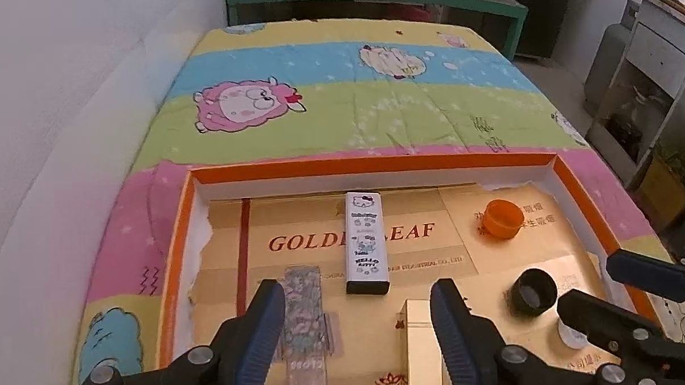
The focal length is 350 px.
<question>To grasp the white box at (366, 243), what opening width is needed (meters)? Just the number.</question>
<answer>0.025</answer>
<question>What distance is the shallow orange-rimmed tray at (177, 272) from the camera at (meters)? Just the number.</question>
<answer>0.179</answer>
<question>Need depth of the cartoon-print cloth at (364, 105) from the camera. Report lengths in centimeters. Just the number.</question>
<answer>35.5</answer>
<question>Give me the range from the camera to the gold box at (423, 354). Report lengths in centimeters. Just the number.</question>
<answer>16.3</answer>
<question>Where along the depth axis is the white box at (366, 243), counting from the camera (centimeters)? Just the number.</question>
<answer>21.5</answer>
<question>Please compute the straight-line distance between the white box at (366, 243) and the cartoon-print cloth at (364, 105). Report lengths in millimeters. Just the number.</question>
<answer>187</answer>
